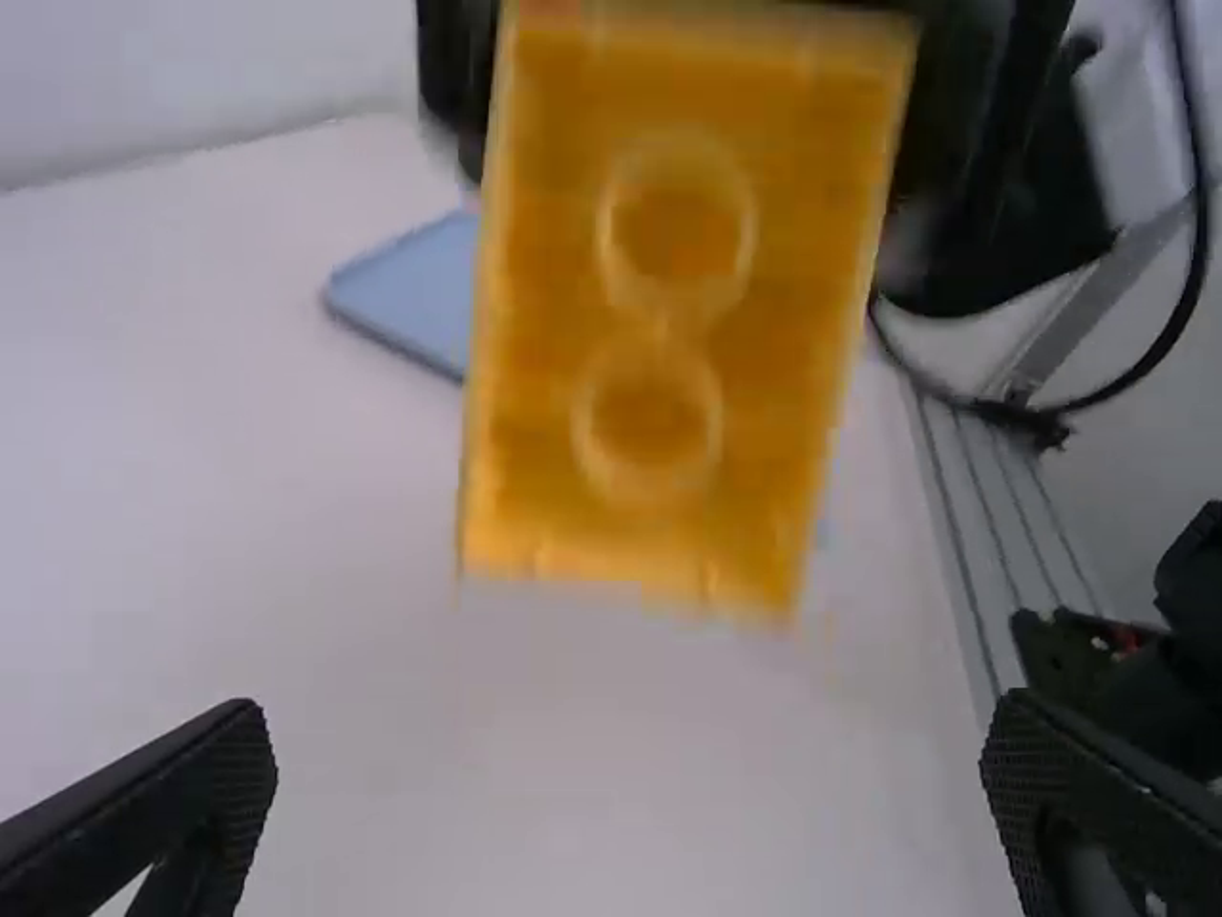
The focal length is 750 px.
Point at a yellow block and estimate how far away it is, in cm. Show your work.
Location: (690, 167)
Endpoints: (479, 260), (859, 326)
Span in the image = √((859 - 479)² + (326 - 260)²) = 386 px
Physical span ≈ 3.1 cm
Distance = focal length · physical span / span in the image = 750 · 3.1 / 386 = 6.0 cm
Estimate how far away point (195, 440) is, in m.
0.363
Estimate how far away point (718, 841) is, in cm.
31.7
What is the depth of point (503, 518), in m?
0.066
